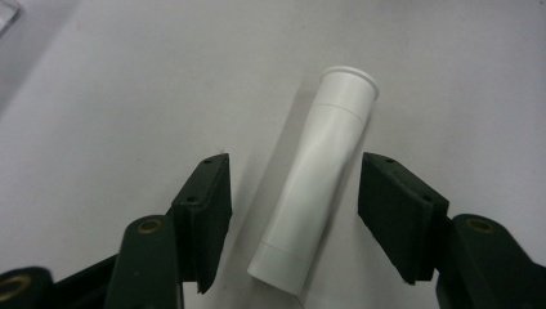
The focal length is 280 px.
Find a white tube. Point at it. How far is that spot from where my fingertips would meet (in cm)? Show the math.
Where the fingertips would meet: at (296, 173), depth ≈ 11.4 cm
White tube: at (348, 93), depth ≈ 11.1 cm
Ahead = object depth - fingertip depth = 11.1 - 11.4 = -0.3 cm
Right of the fingertips ≈ 2.0 cm
Down from the fingertips ≈ -3.2 cm
Straight-line distance = sqrt(ahead^2 + right^2 + down^2) = sqrt((-0.3)^2 + 2.0^2 + (-3.2)^2) = 3.8 cm
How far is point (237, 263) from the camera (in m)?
0.115
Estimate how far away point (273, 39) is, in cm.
14.9
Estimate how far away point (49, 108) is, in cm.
13.2
